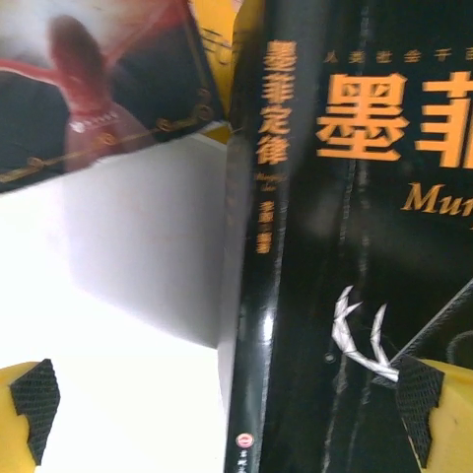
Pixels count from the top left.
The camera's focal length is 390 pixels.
the glossy black book at [347, 246] horizontal side vs hand: right
tool-frame up/down offset to the glossy black book at [347, 246]: 0.016 meters up
end effector to the glossy black book at [347, 246] axial: 0.040 meters
